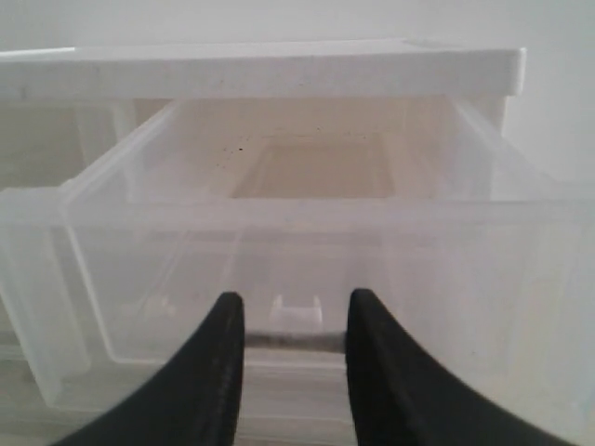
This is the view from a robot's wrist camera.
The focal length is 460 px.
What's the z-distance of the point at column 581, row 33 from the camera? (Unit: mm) 397mm
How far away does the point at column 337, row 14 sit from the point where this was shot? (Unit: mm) 416mm
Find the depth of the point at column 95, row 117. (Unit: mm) 236mm
